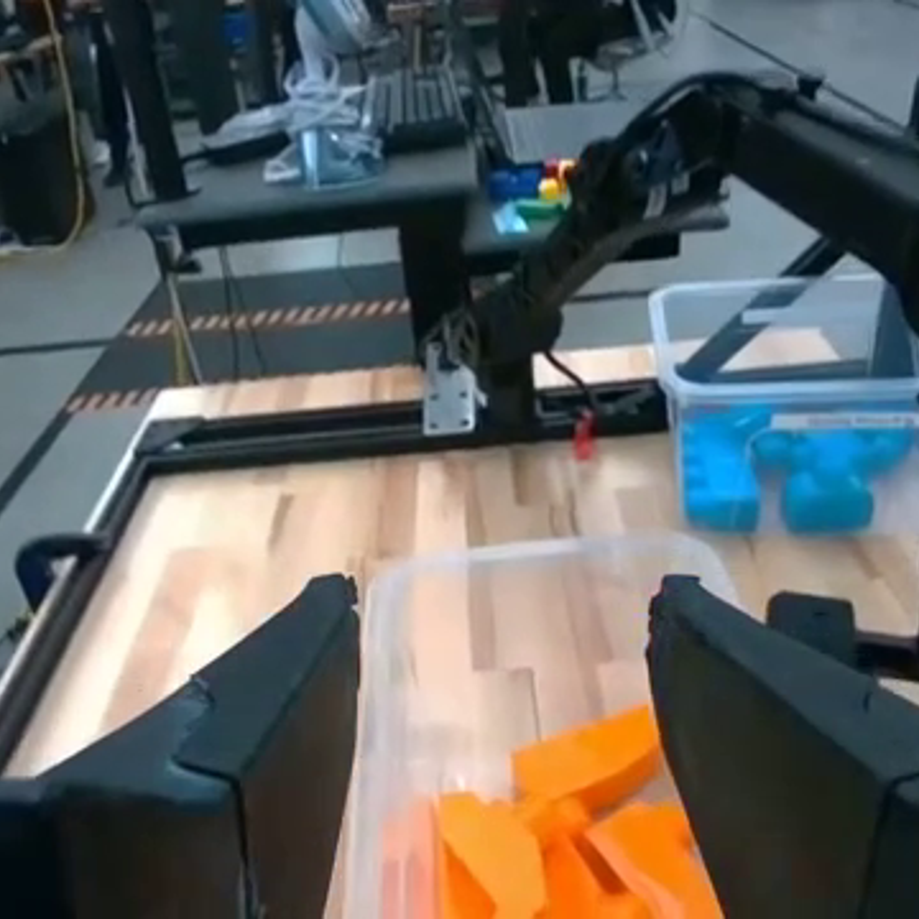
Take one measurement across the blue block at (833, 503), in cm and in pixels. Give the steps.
Actual size ≈ 6.8 cm
Edges: (781, 500), (873, 506)
Size in the image = √((873 - 781)² + (506 - 500)²) = 92 px
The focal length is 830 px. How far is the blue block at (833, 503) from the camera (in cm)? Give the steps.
Depth = focal length · actual size / size in the image = 830 · 6.8 / 92 = 61.3 cm
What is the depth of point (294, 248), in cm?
381.6
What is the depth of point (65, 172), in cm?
451.8
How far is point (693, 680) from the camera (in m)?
0.089
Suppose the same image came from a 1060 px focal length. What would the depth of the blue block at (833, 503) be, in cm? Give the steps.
Depth = focal length · actual size / size in the image = 1060 · 6.8 / 92 = 78.3 cm
